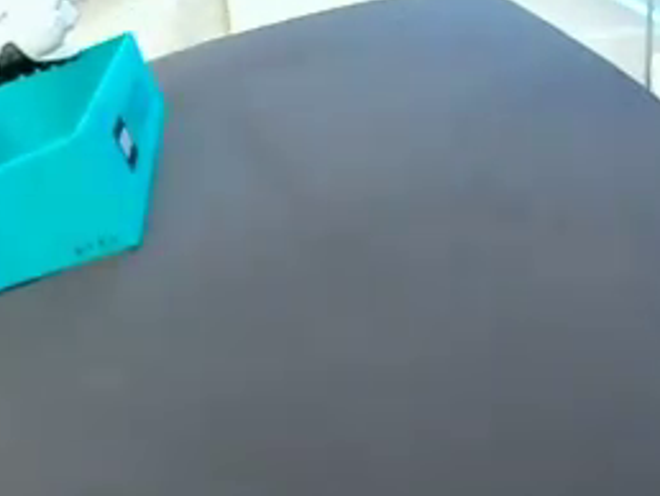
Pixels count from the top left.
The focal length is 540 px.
The estimated depth of pixel (397, 144) from the camera is 22.6 inches.
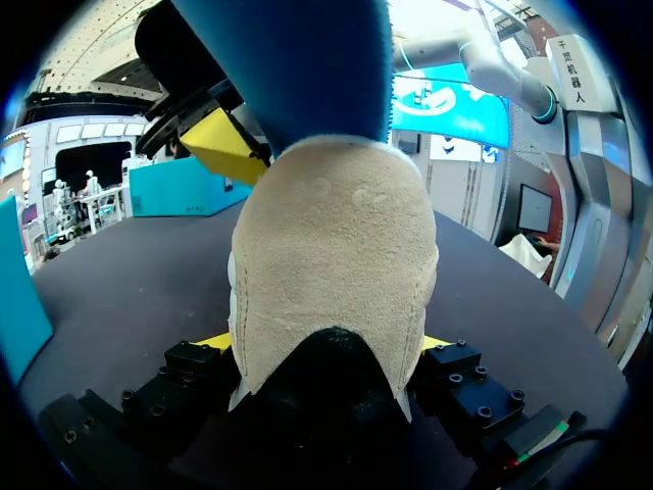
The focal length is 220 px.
The estimated depth of pixel (212, 214) from the camera is 17.6 inches.
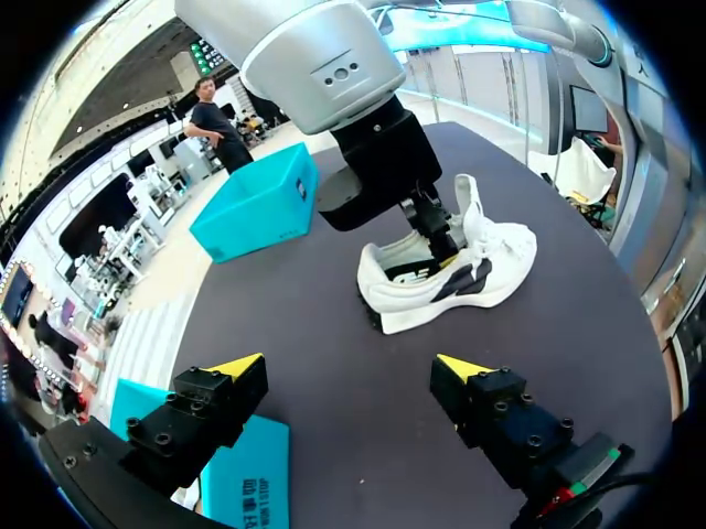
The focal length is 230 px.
The estimated depth of pixel (243, 256) from the camera is 22.6 inches.
